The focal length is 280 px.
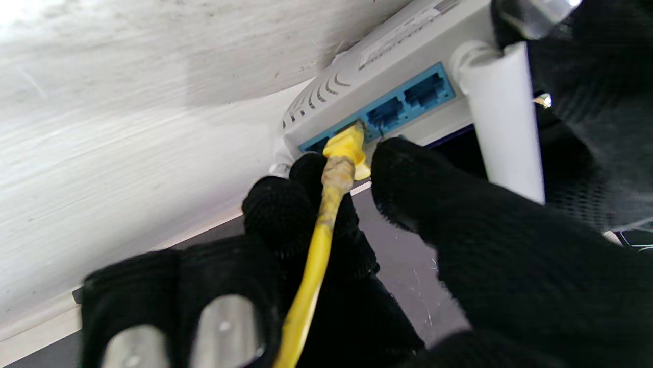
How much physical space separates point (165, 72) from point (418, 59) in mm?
110

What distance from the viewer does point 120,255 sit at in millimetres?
383

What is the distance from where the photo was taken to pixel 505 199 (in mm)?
66

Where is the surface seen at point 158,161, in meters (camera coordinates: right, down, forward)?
(-0.116, -0.017, 0.197)

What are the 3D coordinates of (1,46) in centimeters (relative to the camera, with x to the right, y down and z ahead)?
(-9.4, -4.1, 7.9)

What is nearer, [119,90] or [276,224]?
[276,224]

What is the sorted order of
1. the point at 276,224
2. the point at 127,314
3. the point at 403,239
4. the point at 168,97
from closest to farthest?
the point at 127,314, the point at 276,224, the point at 168,97, the point at 403,239

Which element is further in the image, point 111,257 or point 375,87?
point 111,257

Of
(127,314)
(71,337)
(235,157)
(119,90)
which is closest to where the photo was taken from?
(127,314)

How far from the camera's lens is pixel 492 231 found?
0.204ft

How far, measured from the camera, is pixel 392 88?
124mm

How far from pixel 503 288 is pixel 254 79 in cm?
15.9

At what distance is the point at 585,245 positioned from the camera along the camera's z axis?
53mm

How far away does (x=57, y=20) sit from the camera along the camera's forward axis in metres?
0.081

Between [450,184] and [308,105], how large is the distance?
0.095 metres

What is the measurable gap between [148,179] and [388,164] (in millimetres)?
196

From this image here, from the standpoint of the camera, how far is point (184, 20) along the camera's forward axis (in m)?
0.105

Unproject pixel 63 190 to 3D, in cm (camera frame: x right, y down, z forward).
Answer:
(-15.5, 0.3, 16.5)

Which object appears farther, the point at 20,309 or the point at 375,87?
the point at 20,309

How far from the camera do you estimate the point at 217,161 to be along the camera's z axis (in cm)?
25.9

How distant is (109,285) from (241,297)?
0.114 ft

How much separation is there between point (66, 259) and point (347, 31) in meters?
0.342

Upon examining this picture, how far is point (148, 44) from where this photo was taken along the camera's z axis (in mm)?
106
